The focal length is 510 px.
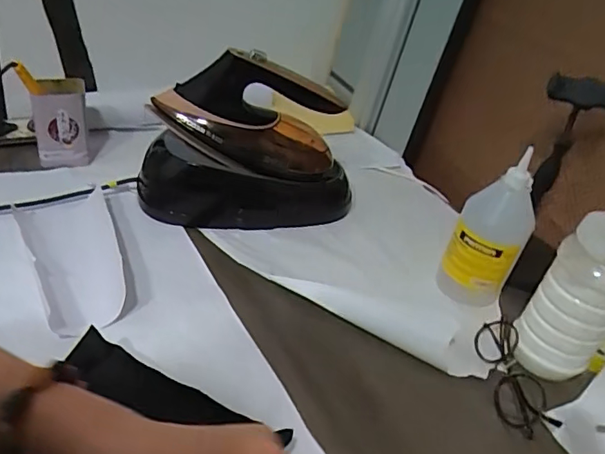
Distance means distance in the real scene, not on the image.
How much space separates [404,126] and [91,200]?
597 mm

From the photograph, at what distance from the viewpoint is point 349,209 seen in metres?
0.767

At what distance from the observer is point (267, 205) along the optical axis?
70.8 centimetres

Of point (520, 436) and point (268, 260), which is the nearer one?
point (520, 436)

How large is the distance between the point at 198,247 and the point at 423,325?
28.9cm

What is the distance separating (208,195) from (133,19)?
9.76 inches

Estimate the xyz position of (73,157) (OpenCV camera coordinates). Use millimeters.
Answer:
(-349, -106, 750)

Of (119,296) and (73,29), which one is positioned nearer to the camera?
(119,296)

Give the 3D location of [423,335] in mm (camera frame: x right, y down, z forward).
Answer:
(131, 118, 565)

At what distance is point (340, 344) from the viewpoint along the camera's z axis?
54.9cm

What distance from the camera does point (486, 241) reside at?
23.38 inches

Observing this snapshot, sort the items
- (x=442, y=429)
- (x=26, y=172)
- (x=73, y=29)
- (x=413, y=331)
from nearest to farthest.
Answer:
(x=442, y=429)
(x=413, y=331)
(x=26, y=172)
(x=73, y=29)

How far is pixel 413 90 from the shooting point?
0.914 m

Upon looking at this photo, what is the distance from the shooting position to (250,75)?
0.641 m

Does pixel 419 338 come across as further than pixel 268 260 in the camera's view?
No

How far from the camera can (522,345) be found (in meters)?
0.565

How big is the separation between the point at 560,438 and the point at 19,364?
487 mm

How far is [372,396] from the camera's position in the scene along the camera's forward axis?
51.3 cm

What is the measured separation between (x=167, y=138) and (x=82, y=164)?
6.66 inches

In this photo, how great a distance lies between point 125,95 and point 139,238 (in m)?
0.307

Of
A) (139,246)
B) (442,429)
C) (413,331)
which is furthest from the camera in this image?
(139,246)

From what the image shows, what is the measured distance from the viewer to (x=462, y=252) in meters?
0.621

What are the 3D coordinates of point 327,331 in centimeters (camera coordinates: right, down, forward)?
(2.7, 11.6, 56.5)
